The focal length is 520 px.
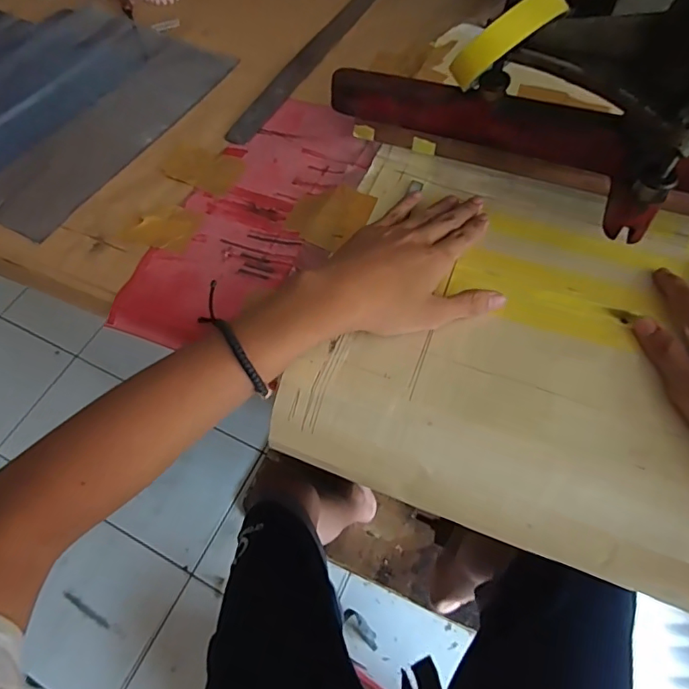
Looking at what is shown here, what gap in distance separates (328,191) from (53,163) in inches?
10.56

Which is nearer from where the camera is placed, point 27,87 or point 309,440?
point 309,440

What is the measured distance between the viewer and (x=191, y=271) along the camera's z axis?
1.351 feet

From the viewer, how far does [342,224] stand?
1.419 feet

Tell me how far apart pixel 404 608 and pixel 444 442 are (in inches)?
34.30

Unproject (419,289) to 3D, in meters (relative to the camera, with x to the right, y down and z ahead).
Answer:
(0.052, -0.039, 0.369)

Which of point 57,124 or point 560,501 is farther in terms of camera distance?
point 57,124

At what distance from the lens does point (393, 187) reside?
46.0 centimetres

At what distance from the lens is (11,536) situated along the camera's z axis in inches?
10.93

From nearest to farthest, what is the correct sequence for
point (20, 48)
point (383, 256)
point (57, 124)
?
1. point (383, 256)
2. point (57, 124)
3. point (20, 48)

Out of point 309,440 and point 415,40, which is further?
point 415,40

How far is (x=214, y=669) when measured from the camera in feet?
1.796

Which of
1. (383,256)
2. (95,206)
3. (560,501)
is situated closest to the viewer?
(560,501)

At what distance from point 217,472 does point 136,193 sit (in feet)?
2.802

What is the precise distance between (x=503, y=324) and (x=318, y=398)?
0.150m

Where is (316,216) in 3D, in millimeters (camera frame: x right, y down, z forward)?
(-24, -109, 433)

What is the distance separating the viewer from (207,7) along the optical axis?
2.070 feet

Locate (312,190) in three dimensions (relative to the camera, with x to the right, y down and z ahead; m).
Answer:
(-0.029, -0.139, 0.459)

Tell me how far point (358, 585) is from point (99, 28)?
106.7cm

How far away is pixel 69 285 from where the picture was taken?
41.4 centimetres

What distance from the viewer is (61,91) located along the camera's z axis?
0.533m

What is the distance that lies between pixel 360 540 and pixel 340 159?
2.922 feet

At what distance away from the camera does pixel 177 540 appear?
114.1 cm
